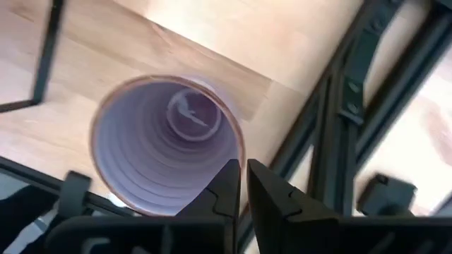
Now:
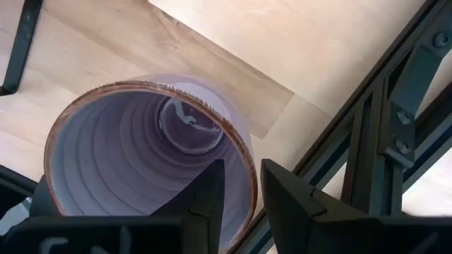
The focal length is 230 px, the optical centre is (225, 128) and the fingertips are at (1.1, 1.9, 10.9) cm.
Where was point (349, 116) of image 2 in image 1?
[317, 93]
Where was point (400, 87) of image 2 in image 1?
[350, 62]
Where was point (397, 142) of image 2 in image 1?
[349, 104]
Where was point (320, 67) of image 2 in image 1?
[289, 56]
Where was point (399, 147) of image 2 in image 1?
[350, 108]
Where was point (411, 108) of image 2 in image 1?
[359, 78]
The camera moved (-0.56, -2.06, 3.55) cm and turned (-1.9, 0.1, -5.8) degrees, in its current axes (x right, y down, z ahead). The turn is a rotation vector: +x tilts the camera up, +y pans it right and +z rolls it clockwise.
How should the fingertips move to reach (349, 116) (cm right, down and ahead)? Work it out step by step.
In image 1: (317, 93)
Lens distortion: small
With the camera's turn undone = (317, 93) rotated by (1.9, -0.1, 5.8) degrees = (320, 95)
Shift in x = 320 - 349 = -29 px
Pixels from centre = 320 - 225 = 95 px
Depth = (focal length * move right - pixels from centre * move ahead) / shift = (230 * (-0.56) - 95 * 3.55) / (-29) = (-128.8 - 337.25) / (-29) = -466.05 / (-29) = 16.1 cm
Right of the camera = (x - centre x) * depth / focal length = (349 - 225) * 16.1 / 230 = 8.7 cm
Down from the camera = (y - centre y) * depth / focal length = (116 - 128) * 16.1 / 230 = -0.8 cm
From the fingertips = (right, down, depth) - fingertips = (8.7, -0.8, 16.1) - (1.1, 1.9, 10.9) = (7.6, -2.7, 5.2) cm
Between the fingers? no
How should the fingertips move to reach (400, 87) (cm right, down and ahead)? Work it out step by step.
In image 1: (350, 62)
Lens distortion: small
With the camera's turn undone = (350, 62) rotated by (1.9, -0.1, 5.8) degrees = (357, 67)
Shift in x = 357 - 400 = -43 px
Pixels from centre = 357 - 225 = 132 px
Depth = (focal length * move right - pixels from centre * move ahead) / shift = (230 * (-0.56) - 132 * 3.55) / (-43) = (-128.8 - 468.6) / (-43) = -597.4 / (-43) = 13.9 cm
Right of the camera = (x - centre x) * depth / focal length = (400 - 225) * 13.9 / 230 = 10.6 cm
Down from the camera = (y - centre y) * depth / focal length = (87 - 128) * 13.9 / 230 = -2.5 cm
From the fingertips = (right, down, depth) - fingertips = (10.6, -2.5, 13.9) - (1.1, 1.9, 10.9) = (9.5, -4.4, 3.0) cm
Between the fingers? no
